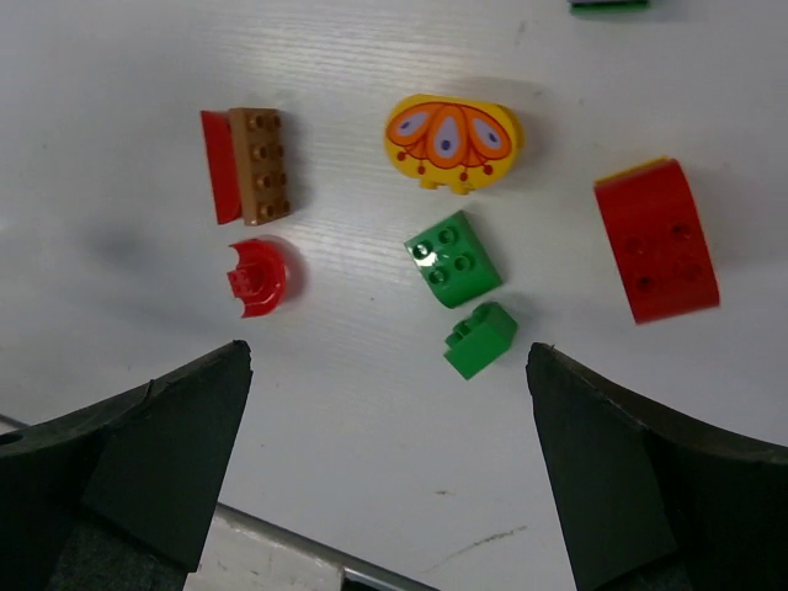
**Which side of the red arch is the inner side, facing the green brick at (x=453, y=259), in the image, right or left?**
right

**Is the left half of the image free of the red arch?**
no

